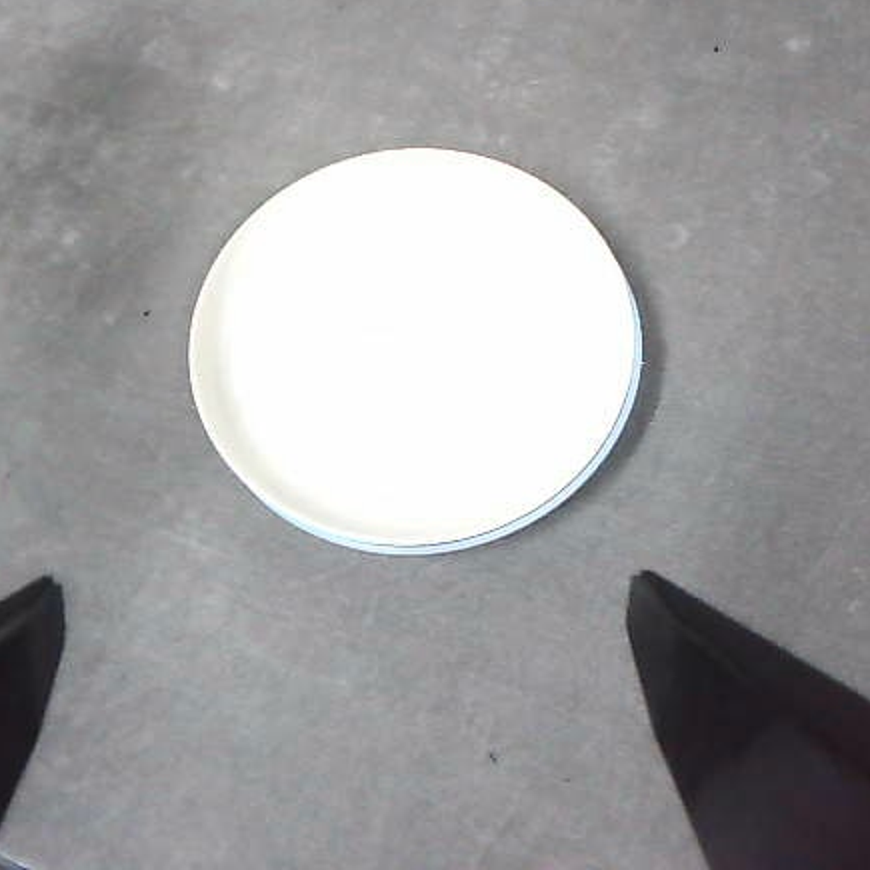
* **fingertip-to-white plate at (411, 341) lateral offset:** right: 3 centimeters
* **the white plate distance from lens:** 44 centimeters
